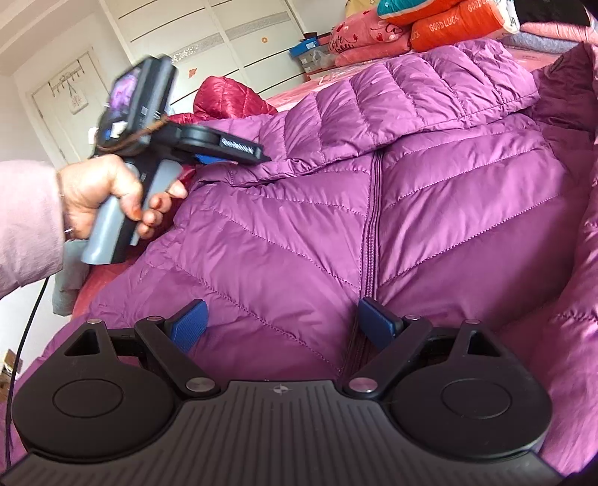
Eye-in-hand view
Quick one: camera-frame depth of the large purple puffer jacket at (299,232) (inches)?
8
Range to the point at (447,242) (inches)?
6
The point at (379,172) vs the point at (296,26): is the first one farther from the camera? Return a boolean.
False
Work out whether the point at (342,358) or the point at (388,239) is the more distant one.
point at (388,239)
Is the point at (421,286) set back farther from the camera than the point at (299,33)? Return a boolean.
False
